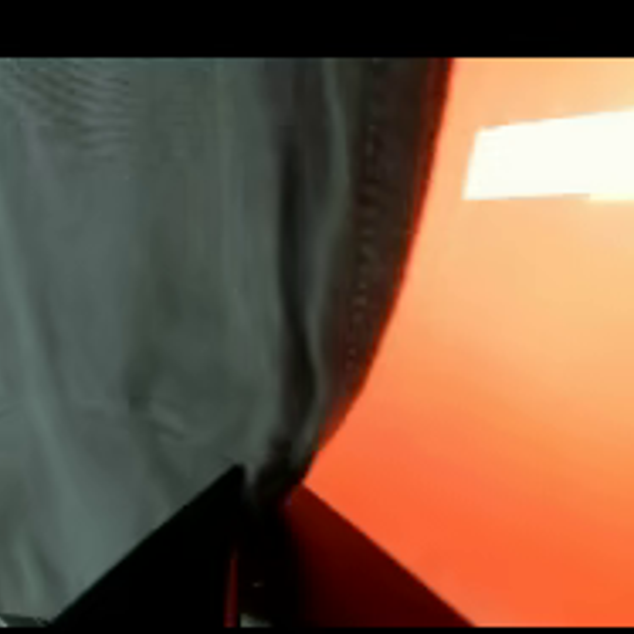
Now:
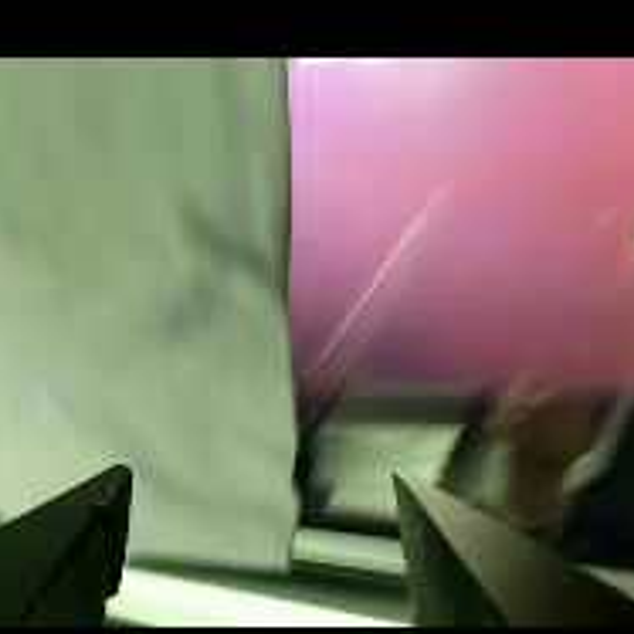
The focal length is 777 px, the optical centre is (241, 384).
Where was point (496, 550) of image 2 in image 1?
on the gripper
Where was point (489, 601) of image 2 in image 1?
on the gripper
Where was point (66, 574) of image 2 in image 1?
on the gripper
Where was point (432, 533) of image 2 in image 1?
on the gripper
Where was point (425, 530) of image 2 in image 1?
on the gripper
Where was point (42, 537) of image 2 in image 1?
on the gripper
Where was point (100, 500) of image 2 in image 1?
on the gripper
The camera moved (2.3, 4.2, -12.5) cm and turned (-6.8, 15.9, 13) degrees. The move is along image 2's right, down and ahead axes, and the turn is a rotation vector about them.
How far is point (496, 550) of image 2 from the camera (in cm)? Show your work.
Match in image 1: it moves with the camera, so can't triangulate
Estimated depth ≈ 12.3 cm
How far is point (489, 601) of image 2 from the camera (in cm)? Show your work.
Match in image 1: it moves with the camera, so can't triangulate
Estimated depth ≈ 11.5 cm
